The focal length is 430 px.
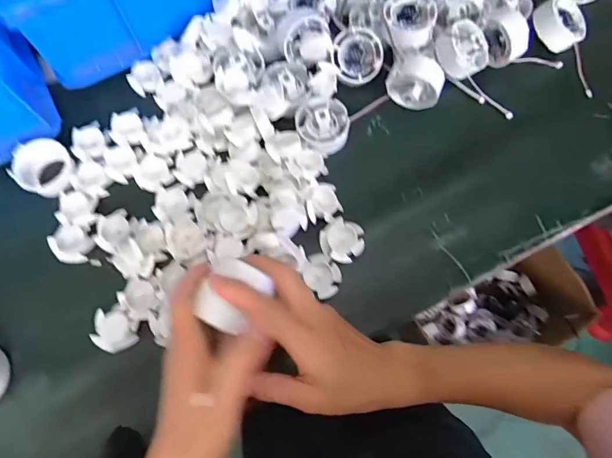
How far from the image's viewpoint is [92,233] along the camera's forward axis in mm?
420

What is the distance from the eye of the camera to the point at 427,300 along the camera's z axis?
0.394 m

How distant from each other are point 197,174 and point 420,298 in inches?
9.78

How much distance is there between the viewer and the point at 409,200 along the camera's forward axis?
42.7cm

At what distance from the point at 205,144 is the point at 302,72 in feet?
0.419

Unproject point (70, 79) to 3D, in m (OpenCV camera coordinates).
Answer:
(-0.247, -0.158, 0.448)

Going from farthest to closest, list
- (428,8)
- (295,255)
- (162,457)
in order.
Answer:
(428,8)
(295,255)
(162,457)

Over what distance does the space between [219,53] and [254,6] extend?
0.202 feet

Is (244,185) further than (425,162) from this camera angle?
No

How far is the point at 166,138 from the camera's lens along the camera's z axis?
0.433 m

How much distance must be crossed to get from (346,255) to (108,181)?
10.02 inches

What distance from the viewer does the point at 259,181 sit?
1.376 feet

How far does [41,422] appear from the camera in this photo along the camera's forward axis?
36.8 centimetres

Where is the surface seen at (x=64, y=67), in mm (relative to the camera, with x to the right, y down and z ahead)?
(-245, -164, 433)

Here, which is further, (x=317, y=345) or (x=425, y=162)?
(x=425, y=162)

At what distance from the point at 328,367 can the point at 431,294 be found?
0.149 meters

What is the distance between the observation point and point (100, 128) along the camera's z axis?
451 mm

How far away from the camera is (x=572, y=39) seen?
1.465 feet

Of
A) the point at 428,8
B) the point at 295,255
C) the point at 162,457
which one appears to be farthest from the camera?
the point at 428,8

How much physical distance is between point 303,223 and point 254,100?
130 millimetres

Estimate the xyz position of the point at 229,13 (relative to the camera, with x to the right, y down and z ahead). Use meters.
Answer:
(-0.082, -0.232, 0.457)

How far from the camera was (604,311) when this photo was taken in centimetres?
113.1
